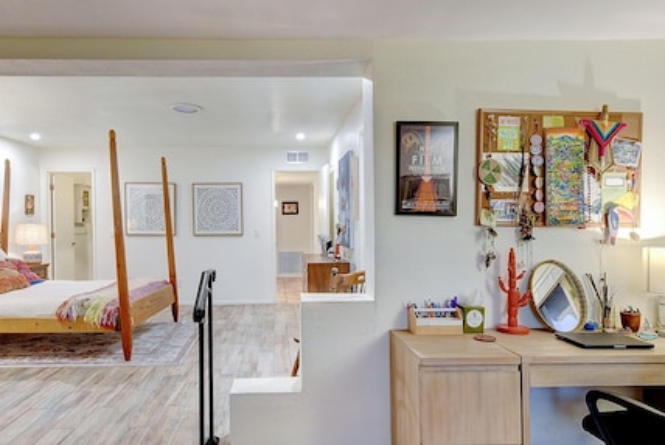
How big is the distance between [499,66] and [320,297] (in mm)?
1522

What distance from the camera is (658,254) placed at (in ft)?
8.19

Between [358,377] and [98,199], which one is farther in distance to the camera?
[98,199]

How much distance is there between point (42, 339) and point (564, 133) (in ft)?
16.3

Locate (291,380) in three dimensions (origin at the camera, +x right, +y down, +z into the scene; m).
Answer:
(-0.23, 0.88, 2.57)

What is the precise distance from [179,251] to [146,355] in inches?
117

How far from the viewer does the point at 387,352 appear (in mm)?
2465

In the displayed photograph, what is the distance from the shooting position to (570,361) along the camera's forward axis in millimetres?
1987

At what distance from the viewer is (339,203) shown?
5612mm

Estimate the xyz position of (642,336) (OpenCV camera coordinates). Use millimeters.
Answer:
(1437, 540, 2287)

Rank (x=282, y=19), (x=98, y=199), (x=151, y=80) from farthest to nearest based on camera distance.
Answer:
(x=98, y=199)
(x=151, y=80)
(x=282, y=19)

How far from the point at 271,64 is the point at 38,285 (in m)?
3.97

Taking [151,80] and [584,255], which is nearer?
[584,255]

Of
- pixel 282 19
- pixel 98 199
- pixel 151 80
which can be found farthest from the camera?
pixel 98 199

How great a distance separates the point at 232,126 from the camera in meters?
5.62

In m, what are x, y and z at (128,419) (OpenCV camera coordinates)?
(-1.23, 1.18, 2.70)

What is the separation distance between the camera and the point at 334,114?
5070 millimetres

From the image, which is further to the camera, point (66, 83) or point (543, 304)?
point (66, 83)

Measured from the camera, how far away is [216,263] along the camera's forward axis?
6934 mm

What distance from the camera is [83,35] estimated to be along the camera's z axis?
2352 mm

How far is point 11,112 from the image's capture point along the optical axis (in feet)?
15.6

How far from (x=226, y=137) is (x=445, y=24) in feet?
14.3

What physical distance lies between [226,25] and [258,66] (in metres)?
0.29
